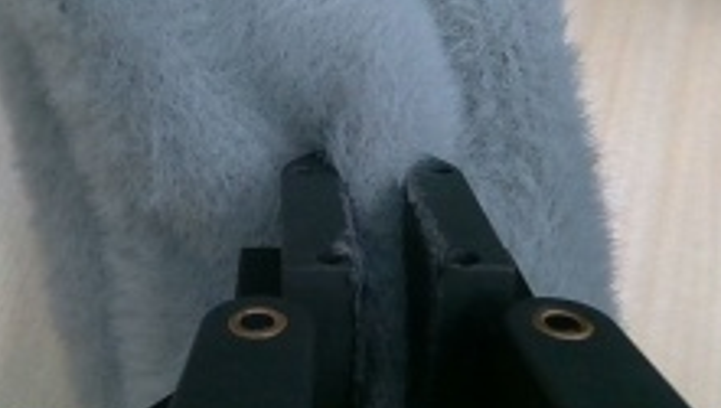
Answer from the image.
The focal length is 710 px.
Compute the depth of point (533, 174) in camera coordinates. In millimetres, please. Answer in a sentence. Point (533, 174) appears at a camera distance of 132 millimetres.
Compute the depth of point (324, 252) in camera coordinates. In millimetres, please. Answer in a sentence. Point (324, 252) appears at a camera distance of 83 millimetres.
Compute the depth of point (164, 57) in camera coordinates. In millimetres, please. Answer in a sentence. Point (164, 57) appears at a camera distance of 106 millimetres.
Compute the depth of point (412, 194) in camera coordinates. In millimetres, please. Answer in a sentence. Point (412, 194) appears at a camera distance of 98 millimetres.
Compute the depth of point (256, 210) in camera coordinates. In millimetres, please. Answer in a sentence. Point (256, 210) appears at a camera distance of 108 millimetres.
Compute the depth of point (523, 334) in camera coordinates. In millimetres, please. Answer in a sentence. Point (523, 334) appears at a camera distance of 73 millimetres.
